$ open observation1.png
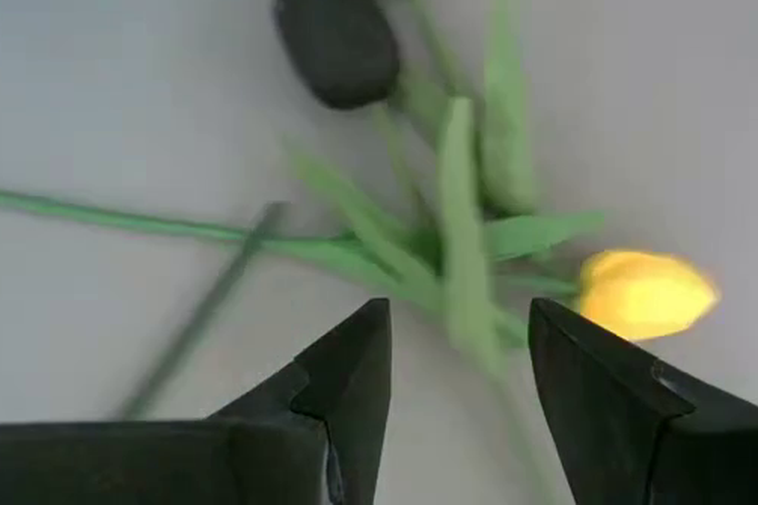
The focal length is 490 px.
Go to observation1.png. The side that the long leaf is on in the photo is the right.
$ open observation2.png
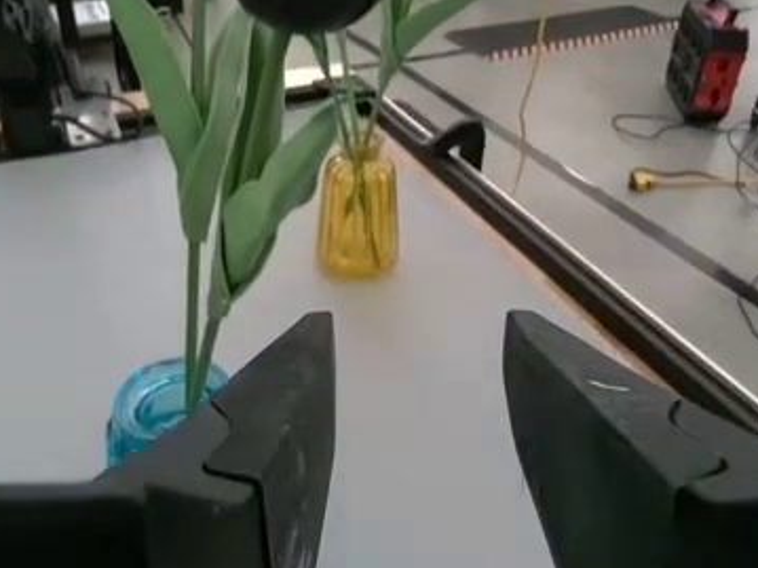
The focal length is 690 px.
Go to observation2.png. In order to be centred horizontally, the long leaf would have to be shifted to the right.
